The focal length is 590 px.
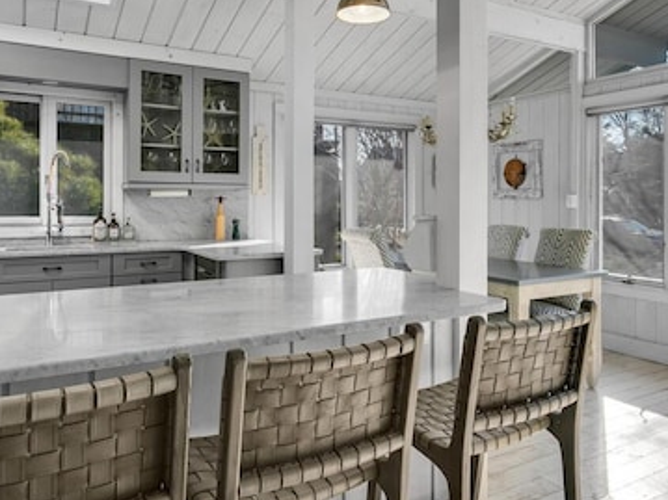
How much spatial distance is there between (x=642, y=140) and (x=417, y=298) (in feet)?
11.4

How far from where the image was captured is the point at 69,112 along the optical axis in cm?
479

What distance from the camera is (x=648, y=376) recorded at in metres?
4.10

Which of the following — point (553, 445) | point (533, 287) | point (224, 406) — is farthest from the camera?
point (533, 287)

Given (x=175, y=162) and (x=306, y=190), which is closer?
(x=306, y=190)

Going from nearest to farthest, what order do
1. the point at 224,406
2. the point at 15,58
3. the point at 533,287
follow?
1. the point at 224,406
2. the point at 533,287
3. the point at 15,58

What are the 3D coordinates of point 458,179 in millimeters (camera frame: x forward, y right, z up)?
(2127, 465, 263)

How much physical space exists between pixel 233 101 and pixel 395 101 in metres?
1.88

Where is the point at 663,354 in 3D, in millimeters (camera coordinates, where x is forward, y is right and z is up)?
(4396, 2542, -800)

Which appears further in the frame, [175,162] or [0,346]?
[175,162]

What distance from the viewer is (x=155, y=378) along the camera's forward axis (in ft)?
3.33

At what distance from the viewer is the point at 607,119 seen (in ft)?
15.7

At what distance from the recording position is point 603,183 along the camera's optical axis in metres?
4.87

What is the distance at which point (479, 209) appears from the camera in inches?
85.8

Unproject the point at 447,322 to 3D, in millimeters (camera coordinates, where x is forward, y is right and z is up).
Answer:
(2175, 426, -265)

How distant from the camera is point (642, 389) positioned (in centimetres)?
384

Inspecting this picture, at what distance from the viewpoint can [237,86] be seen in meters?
4.84

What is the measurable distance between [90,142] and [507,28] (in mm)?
3465

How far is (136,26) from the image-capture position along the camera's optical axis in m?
4.34

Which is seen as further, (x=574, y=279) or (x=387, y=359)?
(x=574, y=279)

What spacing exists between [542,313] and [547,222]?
1567 mm

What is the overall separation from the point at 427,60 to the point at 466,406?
455 cm

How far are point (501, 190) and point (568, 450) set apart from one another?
447 centimetres
